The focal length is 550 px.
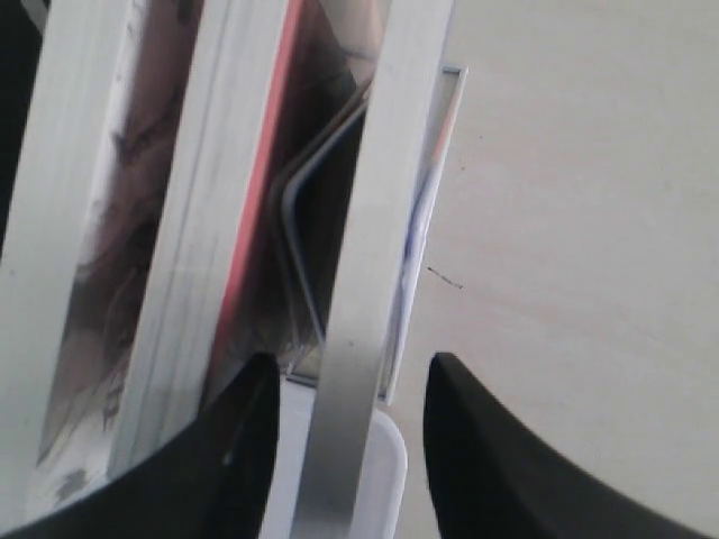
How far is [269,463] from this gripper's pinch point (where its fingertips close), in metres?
0.023

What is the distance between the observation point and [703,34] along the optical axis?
0.943 feet

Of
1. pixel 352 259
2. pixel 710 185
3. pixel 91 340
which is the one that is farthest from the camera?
pixel 710 185

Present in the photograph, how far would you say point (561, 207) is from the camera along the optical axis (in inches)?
11.74

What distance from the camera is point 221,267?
0.358 feet

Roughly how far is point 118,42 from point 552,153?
0.241 m

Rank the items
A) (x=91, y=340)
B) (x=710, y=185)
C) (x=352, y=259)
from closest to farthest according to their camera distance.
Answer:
(x=352, y=259) < (x=91, y=340) < (x=710, y=185)

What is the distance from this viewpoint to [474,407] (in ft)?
0.306

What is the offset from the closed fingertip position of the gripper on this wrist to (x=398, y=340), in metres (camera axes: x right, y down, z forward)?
(0.023, 0.021, 0.189)

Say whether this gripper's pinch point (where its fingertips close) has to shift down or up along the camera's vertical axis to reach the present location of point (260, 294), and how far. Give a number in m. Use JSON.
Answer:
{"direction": "up", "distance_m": 0.020}

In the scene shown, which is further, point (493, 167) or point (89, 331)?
point (493, 167)

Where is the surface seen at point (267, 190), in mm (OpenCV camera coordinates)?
(-20, -12, 122)

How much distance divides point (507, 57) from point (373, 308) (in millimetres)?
243

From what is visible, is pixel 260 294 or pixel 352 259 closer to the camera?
pixel 352 259

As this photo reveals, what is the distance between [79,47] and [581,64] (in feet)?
0.853

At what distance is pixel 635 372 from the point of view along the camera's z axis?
0.957ft

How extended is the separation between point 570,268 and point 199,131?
0.240 m

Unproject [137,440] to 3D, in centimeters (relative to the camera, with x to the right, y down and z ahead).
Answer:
(-4.3, 3.8, 11.0)

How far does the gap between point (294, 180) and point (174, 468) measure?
77mm

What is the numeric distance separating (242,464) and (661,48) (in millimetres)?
303

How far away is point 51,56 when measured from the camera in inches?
4.53

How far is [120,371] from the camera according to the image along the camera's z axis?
141 millimetres

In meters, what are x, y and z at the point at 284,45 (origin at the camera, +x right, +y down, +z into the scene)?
(-0.014, -0.040, 0.111)

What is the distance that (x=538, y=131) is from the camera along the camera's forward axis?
300 mm

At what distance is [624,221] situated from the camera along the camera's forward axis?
293mm

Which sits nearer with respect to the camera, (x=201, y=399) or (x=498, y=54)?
(x=201, y=399)

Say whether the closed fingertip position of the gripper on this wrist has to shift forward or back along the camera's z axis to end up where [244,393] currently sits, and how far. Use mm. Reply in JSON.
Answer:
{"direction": "back", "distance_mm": 25}
